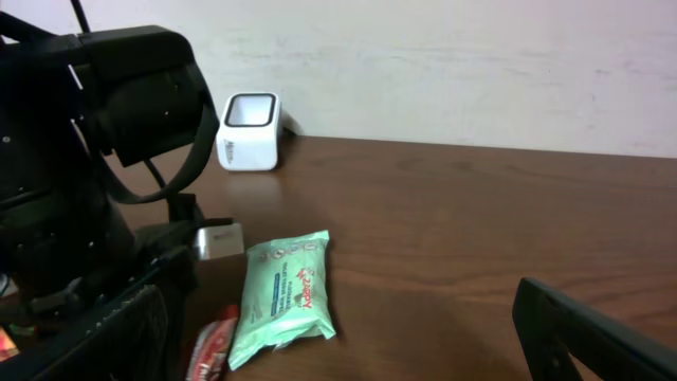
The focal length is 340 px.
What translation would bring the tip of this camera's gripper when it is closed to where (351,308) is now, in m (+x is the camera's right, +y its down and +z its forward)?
(0.015, 0.070, 0.207)

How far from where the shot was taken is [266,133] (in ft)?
1.631

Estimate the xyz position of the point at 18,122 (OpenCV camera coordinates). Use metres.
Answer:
(-0.140, -0.030, 0.151)

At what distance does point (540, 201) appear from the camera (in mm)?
441

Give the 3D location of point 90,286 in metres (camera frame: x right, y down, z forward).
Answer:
(-0.126, 0.050, 0.174)

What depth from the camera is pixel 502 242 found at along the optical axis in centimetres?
37.3

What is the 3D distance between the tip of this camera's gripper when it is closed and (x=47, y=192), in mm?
154

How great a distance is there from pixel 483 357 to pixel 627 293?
0.536 feet

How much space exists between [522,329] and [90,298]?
19.5 centimetres

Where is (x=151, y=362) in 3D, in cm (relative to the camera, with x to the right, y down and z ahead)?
(-4.7, 4.4, 8.7)

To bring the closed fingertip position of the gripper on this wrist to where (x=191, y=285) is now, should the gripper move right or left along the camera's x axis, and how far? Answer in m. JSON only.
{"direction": "left", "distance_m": 0.085}

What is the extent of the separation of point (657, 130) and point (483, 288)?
0.456 meters

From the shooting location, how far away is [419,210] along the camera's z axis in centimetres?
42.9

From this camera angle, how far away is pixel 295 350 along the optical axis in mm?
267

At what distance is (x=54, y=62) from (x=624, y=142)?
70.9 centimetres

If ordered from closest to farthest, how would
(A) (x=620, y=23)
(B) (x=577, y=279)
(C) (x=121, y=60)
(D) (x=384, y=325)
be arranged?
1. (C) (x=121, y=60)
2. (D) (x=384, y=325)
3. (B) (x=577, y=279)
4. (A) (x=620, y=23)

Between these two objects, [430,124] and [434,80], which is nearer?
[434,80]

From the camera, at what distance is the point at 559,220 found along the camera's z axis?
407 millimetres

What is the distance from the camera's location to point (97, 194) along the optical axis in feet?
0.594

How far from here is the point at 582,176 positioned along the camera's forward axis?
497mm

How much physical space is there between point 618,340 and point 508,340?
245 mm

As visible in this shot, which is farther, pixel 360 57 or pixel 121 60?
pixel 360 57

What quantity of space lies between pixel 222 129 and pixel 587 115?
1.849ft

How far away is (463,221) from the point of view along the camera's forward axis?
0.408 meters

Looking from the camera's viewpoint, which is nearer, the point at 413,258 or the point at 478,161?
the point at 413,258

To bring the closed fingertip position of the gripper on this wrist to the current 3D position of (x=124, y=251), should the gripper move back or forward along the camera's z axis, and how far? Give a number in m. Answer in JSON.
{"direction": "forward", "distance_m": 0.096}

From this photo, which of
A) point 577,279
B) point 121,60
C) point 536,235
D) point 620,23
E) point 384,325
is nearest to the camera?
point 121,60
